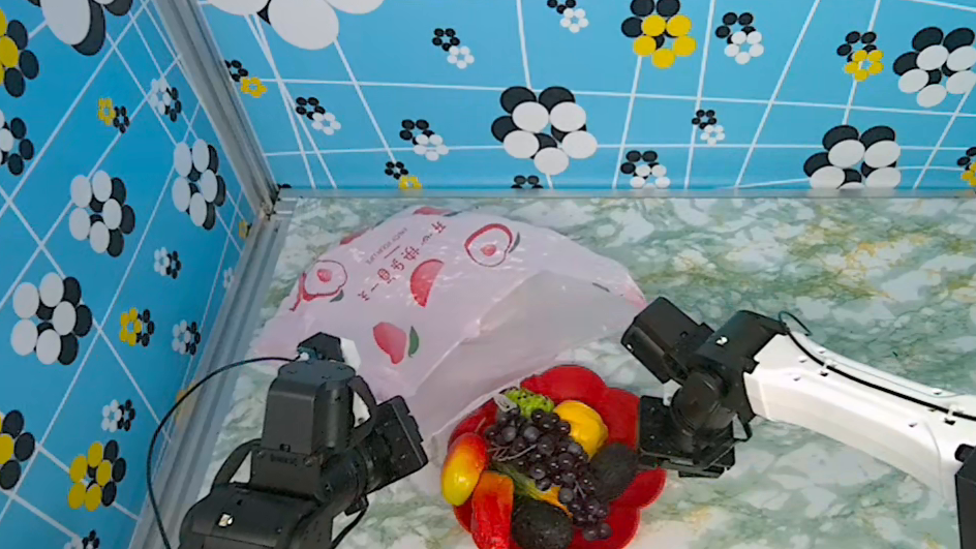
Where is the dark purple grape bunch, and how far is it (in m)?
(538, 441), 0.849 m
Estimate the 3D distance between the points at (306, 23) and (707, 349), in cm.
73.7
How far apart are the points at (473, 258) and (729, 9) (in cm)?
48.7
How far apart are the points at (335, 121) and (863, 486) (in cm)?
90.3
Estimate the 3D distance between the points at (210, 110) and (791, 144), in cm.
87.2
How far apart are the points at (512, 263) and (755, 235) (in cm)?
42.8
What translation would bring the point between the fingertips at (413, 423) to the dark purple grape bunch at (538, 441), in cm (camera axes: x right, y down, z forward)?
12.2, 3.8, 8.1
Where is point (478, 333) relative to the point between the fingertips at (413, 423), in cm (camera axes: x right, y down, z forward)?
4.9, -7.9, 12.6
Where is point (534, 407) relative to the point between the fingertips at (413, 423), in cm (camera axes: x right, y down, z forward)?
11.3, 1.1, 13.8
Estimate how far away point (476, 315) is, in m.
0.90
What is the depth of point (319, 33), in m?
1.04
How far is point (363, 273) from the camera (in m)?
0.92
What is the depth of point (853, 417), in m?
0.55
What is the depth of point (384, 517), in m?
0.90
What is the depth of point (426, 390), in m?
0.87
